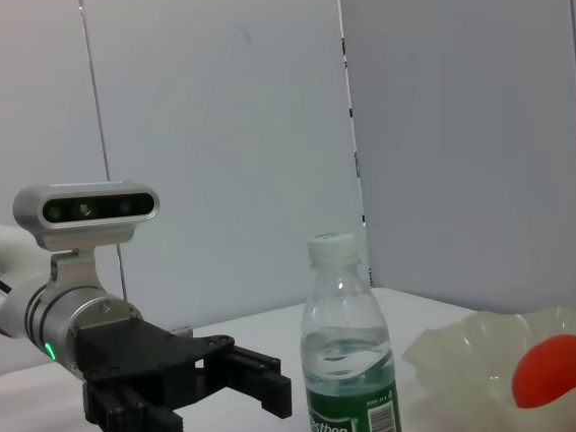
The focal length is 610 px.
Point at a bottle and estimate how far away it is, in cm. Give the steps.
Location: (346, 357)
Edges: (300, 345), (388, 336)
Size in pixels = sqrt((388 - 300)^2 + (345 - 336)^2) = 88 px
Actual size: about 5.6 cm
Distance = focal length * actual size / size in pixels = 610 * 5.6 / 88 = 38.8 cm
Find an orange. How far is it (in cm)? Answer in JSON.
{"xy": [550, 372], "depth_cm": 45.3}
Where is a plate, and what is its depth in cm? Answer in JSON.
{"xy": [482, 363], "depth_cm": 56.0}
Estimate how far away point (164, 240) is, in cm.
89.4
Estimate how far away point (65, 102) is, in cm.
82.9
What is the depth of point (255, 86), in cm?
94.5
